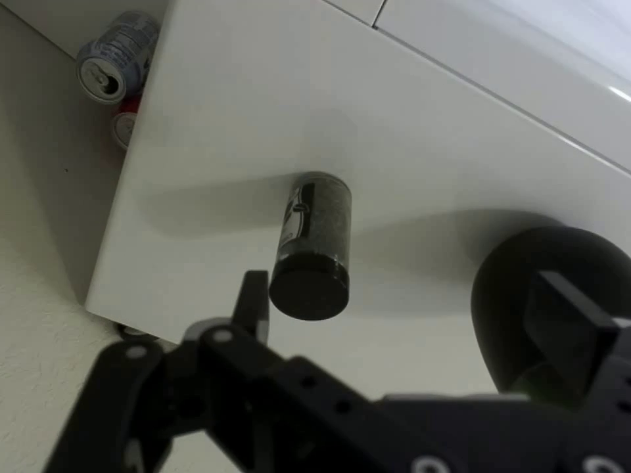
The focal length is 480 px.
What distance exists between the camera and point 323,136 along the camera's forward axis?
11.77 inches

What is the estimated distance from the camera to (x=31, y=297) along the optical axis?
16.99 inches

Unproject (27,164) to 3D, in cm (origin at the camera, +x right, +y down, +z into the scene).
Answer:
(-29.9, -7.5, 49.3)

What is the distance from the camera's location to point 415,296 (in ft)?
1.29

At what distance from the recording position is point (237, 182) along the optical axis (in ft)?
1.08

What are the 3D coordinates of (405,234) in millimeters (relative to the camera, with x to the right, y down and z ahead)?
(64, -1, 349)

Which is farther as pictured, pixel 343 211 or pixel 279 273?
pixel 343 211

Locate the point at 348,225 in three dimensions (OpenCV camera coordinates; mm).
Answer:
(21, -7, 301)

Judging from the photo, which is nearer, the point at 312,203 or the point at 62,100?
the point at 312,203

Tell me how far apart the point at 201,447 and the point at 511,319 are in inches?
13.97

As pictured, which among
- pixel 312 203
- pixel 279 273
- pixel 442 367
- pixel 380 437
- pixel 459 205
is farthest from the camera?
pixel 442 367

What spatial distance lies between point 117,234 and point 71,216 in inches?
6.24

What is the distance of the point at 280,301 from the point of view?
271 mm

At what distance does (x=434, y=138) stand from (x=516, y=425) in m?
0.23

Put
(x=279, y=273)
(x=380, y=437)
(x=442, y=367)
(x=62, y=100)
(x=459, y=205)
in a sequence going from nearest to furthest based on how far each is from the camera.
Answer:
(x=380, y=437) → (x=279, y=273) → (x=459, y=205) → (x=442, y=367) → (x=62, y=100)

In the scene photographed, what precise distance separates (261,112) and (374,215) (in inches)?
4.22

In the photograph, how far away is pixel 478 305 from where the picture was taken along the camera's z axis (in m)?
0.32

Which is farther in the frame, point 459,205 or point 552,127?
point 459,205

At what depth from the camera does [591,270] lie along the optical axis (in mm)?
281

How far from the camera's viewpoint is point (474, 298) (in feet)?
1.07

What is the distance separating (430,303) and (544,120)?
0.17 m

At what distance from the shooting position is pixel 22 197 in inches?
18.63

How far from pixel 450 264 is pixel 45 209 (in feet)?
1.30
